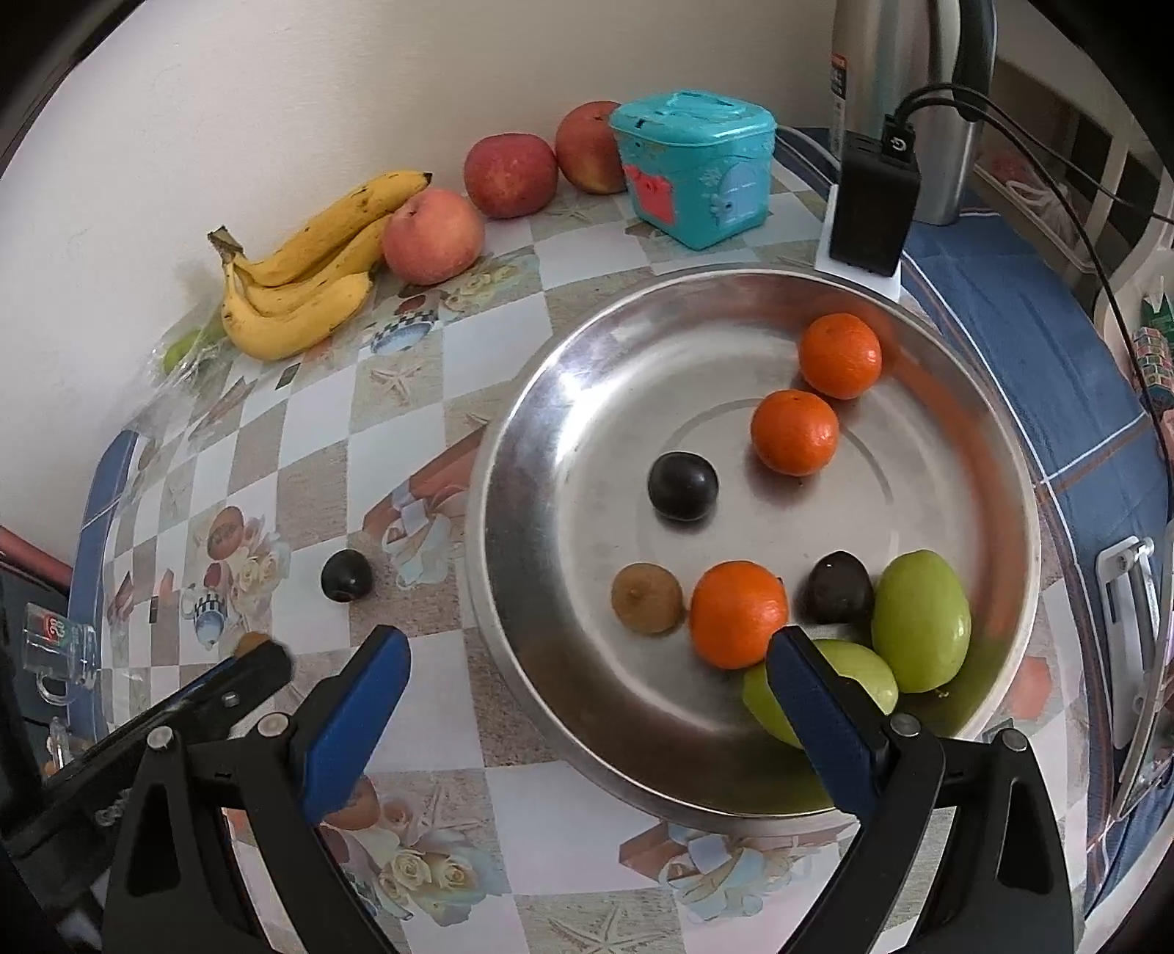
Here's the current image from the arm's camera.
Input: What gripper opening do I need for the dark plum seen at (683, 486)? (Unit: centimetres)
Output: The dark plum seen at (683, 486) is approximately 2.7 cm in width.
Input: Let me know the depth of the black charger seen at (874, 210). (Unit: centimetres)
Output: From where the picture was taken, the black charger seen at (874, 210) is about 14.0 cm away.
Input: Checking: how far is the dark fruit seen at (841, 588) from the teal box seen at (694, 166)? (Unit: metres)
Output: A straight line from the dark fruit seen at (841, 588) to the teal box seen at (694, 166) would be 0.214 m long.
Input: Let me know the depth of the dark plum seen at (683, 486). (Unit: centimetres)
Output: Seen from the camera, the dark plum seen at (683, 486) lies at a depth of 16.4 cm.
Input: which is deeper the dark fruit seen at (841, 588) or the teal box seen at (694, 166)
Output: Between the dark fruit seen at (841, 588) and the teal box seen at (694, 166), the more distant from the lens is the teal box.
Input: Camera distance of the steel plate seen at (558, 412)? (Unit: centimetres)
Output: Relative to the camera, the steel plate seen at (558, 412) sits at a depth of 19.7 cm.
